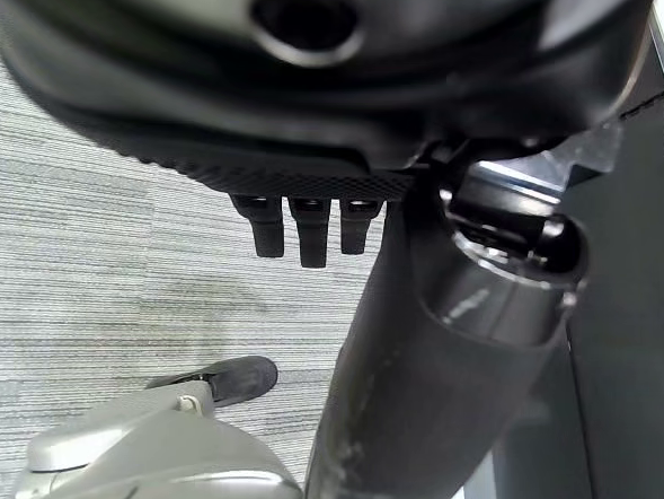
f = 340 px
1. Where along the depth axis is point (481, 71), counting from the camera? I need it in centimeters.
Looks like 4.8 cm.
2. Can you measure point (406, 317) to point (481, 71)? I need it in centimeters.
It comes to 5.1 cm.
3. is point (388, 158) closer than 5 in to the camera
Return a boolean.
true
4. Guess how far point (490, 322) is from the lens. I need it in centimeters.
Point (490, 322) sits about 6.9 cm away.
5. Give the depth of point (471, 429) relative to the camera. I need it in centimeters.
Maybe 8.0 cm.
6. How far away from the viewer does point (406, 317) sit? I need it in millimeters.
Its depth is about 79 mm.
